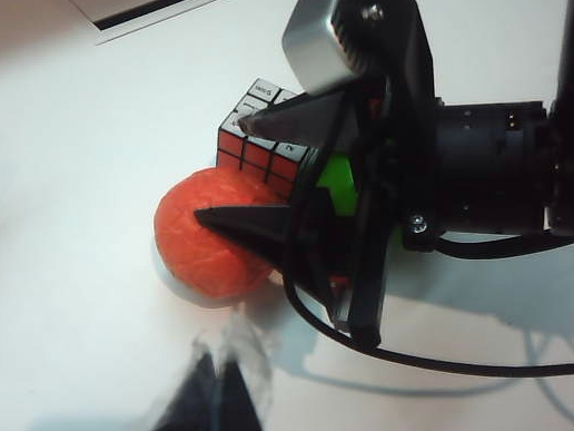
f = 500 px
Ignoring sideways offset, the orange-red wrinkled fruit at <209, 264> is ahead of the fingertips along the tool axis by 138 millimetres.
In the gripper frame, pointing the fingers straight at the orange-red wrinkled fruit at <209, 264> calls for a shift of 20 millimetres left and 86 millimetres down.
